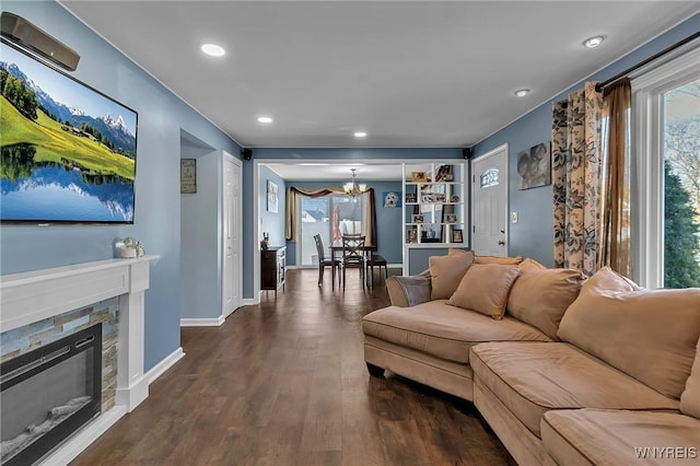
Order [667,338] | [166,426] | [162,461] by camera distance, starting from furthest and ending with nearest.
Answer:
[166,426]
[162,461]
[667,338]

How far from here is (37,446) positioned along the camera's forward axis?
5.49 ft

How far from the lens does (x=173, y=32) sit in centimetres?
214

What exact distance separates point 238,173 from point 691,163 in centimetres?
464

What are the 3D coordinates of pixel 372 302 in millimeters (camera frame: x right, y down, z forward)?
(331, 1027, 5355)

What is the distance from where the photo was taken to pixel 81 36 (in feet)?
6.66

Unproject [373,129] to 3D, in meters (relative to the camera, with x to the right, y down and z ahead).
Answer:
(0.28, -1.24, 4.36)

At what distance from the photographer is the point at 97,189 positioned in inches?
81.4

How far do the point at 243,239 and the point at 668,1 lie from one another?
4781 mm

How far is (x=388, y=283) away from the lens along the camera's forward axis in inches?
124

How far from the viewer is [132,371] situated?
7.57ft

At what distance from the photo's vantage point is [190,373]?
9.37ft

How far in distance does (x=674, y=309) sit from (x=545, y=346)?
2.14 ft

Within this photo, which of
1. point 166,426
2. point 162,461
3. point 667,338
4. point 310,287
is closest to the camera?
point 667,338

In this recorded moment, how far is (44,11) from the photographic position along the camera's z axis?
1.78m

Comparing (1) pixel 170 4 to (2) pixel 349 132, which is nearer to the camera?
(1) pixel 170 4

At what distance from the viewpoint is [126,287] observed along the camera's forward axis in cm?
219

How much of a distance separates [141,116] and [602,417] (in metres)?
3.12

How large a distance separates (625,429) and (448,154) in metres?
4.64

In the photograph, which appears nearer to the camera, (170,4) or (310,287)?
(170,4)

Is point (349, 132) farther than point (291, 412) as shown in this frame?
Yes

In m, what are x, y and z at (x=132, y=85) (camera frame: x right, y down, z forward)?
(-1.50, -1.01, 2.50)

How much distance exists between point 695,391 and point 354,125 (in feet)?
11.8
